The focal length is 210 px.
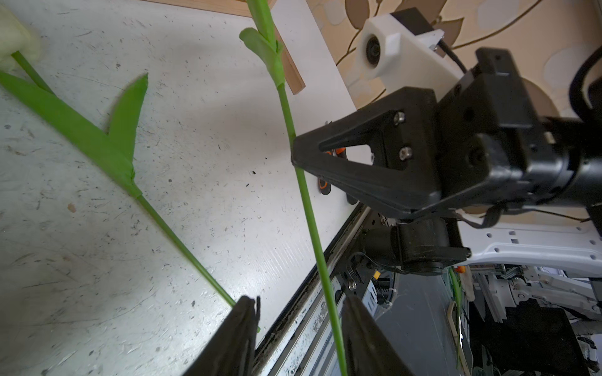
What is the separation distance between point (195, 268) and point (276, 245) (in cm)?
9.8

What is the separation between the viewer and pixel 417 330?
44.5cm

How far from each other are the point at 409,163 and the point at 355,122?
1.42 inches

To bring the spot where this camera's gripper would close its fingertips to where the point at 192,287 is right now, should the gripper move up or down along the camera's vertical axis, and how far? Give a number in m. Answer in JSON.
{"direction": "down", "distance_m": 0.037}

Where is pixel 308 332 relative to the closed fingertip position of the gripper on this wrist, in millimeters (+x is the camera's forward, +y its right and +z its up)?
(170, 10, -122)

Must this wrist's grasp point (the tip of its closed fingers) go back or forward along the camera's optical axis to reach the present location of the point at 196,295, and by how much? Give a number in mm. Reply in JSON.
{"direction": "forward", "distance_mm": 99}

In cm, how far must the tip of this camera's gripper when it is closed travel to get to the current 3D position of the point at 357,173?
6.4

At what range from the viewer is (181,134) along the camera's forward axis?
0.731ft

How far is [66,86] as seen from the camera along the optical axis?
6.74 inches

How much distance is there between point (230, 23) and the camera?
31.3 cm

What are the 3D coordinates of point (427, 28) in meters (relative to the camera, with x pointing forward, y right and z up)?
(0.155, 0.094, 0.110)

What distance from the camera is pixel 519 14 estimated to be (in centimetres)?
39.2

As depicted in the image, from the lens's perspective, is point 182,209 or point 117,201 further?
point 182,209

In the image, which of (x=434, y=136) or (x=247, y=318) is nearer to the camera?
(x=247, y=318)

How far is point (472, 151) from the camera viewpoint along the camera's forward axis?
0.09 m

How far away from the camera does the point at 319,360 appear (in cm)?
26.4

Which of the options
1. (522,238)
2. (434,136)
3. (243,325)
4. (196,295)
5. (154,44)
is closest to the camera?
(243,325)

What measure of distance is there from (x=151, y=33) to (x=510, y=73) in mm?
310

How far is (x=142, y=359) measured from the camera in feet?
0.53

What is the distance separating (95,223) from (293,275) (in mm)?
204

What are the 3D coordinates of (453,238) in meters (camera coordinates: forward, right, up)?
(0.281, 0.204, -0.064)

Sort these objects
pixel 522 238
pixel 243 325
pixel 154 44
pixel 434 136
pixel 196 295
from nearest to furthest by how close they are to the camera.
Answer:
pixel 243 325
pixel 434 136
pixel 196 295
pixel 154 44
pixel 522 238

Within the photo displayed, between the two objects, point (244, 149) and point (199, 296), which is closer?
point (199, 296)

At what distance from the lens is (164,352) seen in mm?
169

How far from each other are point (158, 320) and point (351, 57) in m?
0.65

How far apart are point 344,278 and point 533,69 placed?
0.53 metres

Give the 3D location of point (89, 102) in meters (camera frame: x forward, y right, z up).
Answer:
(0.178, -0.180, 0.067)
